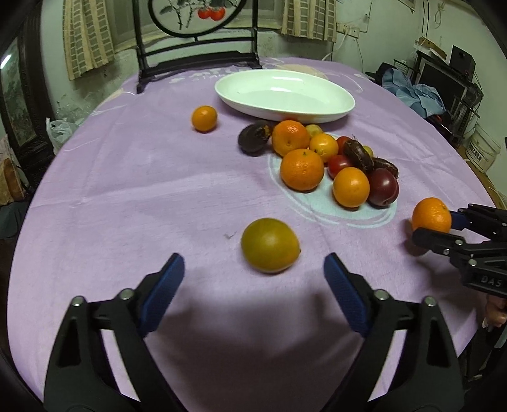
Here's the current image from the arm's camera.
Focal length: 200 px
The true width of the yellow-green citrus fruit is 4.0 centimeters.
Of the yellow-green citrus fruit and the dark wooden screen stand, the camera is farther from the dark wooden screen stand.
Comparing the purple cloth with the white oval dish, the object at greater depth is the white oval dish.
